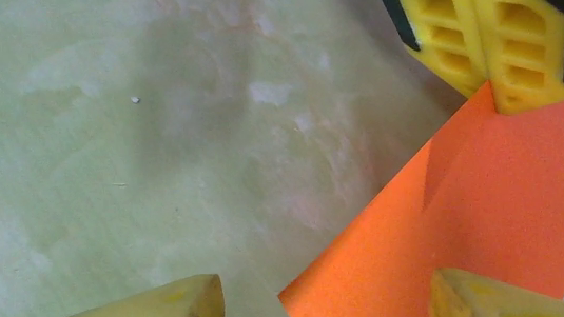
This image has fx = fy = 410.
How far forward along the gripper's axis does the orange paper near (504, 198) sit relative to the gripper's fingertips (centimeters)?
Answer: 4.3 centimetres
Would you say the orange paper near (504, 198) is left or right of the gripper?
Answer: Right
